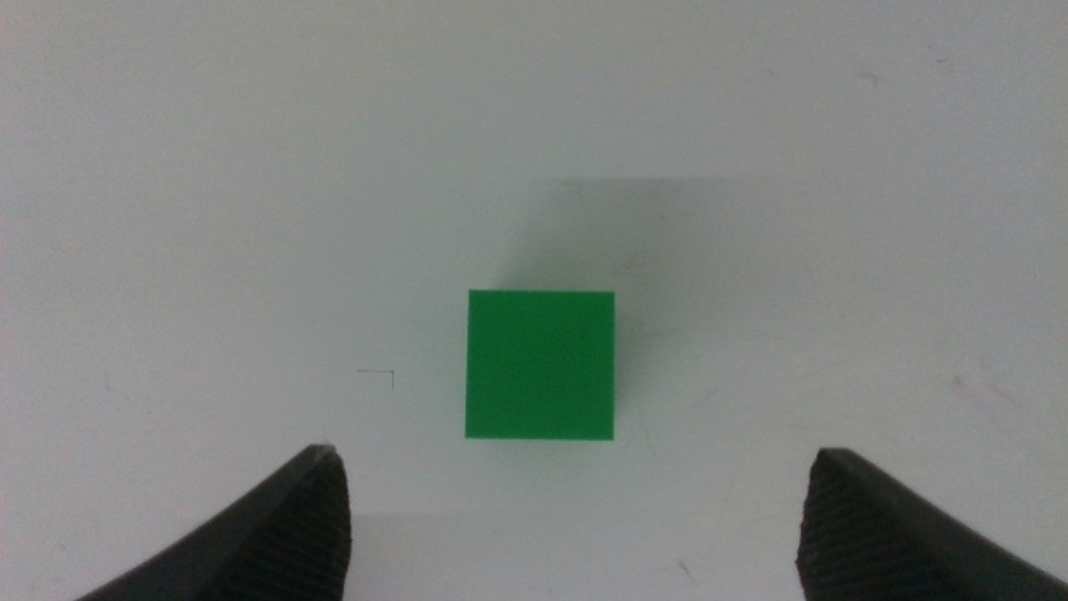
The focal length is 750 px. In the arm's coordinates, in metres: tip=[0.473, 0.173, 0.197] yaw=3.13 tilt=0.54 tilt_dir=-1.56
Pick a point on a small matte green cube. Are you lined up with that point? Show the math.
Small matte green cube: at (541, 388)
Going straight down, the gripper lands at: (557, 472)
Gap right in the picture: about -0.006 m
Gap up in the picture: about 0.029 m
Picture right, in the arm's axes = (cos(yaw), sin(yaw)) = (cos(3.13), sin(3.13)) = (-1.000, 0.012)
Picture up, in the arm's axes = (-sin(yaw), cos(yaw)) = (-0.012, -1.000)
Move = gap right * picture right + gap up * picture up = -0.006 * (-1.000, 0.012) + 0.029 * (-0.012, -1.000) = (0.006, -0.029) m
Goal = tip + move = (0.473, 0.173) + (0.006, -0.029) = (0.479, 0.144) m
Length of the move = sqrt(0.006^2 + (-0.029)^2) = 0.030 m
Lined up (within 0.02 m)? 0.030 >= 0.02, so no
